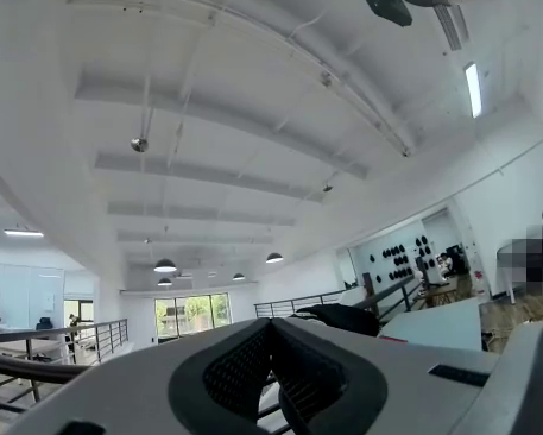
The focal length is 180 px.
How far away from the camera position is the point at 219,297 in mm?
6882

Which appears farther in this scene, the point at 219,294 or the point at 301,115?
the point at 219,294

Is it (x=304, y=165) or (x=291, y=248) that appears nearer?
(x=304, y=165)

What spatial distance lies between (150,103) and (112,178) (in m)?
2.013

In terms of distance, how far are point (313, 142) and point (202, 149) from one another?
6.497 ft

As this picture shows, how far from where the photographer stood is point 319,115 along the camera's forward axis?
263.7 cm

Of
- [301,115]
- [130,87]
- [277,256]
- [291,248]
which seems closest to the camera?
[130,87]

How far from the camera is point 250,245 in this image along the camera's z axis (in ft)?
22.582

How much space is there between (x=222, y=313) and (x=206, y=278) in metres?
1.744

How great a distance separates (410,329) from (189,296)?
7547 millimetres

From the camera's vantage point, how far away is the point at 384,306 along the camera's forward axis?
16.012ft

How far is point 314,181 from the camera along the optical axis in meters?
4.584

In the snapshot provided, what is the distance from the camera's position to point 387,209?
3904 mm

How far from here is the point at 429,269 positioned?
4.153 m

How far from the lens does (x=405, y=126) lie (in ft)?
8.892

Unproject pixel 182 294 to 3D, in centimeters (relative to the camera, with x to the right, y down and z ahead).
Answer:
(-356.7, 304.0, 634.4)

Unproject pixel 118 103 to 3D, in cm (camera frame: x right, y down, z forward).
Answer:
(-194.7, -151.4, 169.1)

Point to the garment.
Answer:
(342,316)
